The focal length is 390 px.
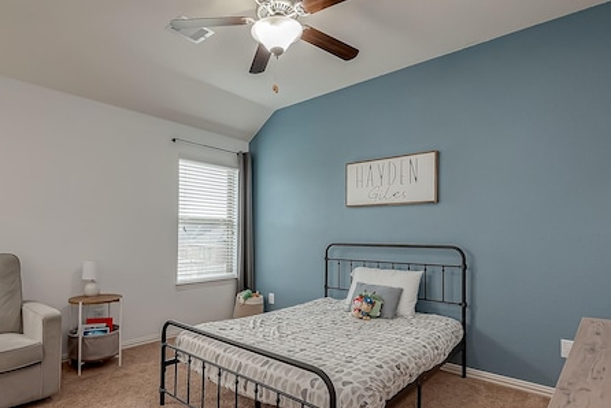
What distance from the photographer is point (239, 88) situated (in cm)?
420

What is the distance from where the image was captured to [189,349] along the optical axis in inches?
94.1

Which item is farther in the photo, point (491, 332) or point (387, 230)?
point (387, 230)

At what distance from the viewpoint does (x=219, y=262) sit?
486cm

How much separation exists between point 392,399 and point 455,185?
2.08 m

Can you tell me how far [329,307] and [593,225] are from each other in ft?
6.71

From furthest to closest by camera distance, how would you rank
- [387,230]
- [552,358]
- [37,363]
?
[387,230]
[552,358]
[37,363]

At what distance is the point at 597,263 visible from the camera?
2928 mm

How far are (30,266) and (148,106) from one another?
6.35 feet

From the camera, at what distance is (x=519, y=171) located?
3.28 m

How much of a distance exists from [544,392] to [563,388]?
7.53ft

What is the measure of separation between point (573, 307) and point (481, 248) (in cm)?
73

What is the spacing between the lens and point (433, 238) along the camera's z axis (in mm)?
3641

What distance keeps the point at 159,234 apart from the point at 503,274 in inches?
131

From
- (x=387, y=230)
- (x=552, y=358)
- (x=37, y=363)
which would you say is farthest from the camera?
(x=387, y=230)

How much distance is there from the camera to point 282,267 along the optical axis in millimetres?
4741

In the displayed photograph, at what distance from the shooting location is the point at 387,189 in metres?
3.93

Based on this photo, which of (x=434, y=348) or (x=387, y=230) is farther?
(x=387, y=230)

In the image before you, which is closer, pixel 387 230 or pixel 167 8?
pixel 167 8

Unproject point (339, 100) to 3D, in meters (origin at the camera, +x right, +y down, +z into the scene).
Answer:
(0.34, -1.10, 4.39)

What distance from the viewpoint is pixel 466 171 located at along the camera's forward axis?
139 inches

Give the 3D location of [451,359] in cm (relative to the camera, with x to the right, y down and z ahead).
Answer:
(122, 133, 331)

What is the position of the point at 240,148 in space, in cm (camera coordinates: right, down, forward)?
(-88, -72, 513)
